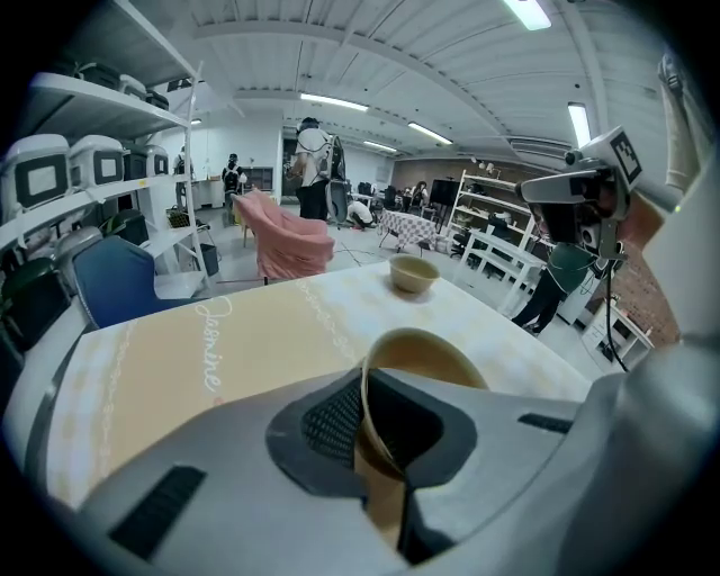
- the surface at [395, 242] z distance from camera: 11.3 feet.
- distance from the pink armchair located at [288, 239] to the surface at [492, 236]: 7.5 feet.
- nearest pick (the surface at [359, 179], the pink armchair located at [288, 239]): The pink armchair located at [288, 239].
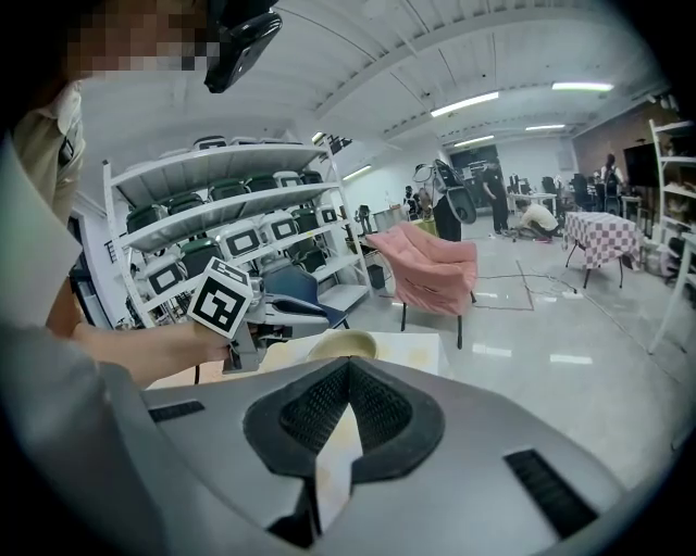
- the surface at [307, 285] z distance from camera: 4.3 feet.
- distance from the surface at [328, 312] to the bowl located at [344, 346]: 3.1 feet.
- nearest pick (the bowl located at [344, 346], the surface at [276, 151]): The bowl located at [344, 346].
